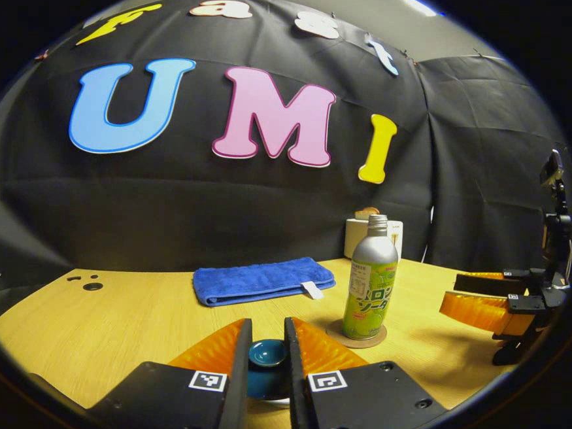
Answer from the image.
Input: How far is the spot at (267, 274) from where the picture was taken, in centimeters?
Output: approx. 51.3 cm
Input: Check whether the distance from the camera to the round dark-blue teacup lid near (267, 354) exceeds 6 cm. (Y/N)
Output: Y
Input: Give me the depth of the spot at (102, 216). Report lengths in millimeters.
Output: approx. 383 mm
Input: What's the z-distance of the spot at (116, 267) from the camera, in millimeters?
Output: approx. 436 mm
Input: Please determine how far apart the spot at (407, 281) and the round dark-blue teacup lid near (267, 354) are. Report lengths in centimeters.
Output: approx. 52.6 cm
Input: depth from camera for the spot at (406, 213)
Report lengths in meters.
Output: approx. 0.802 m
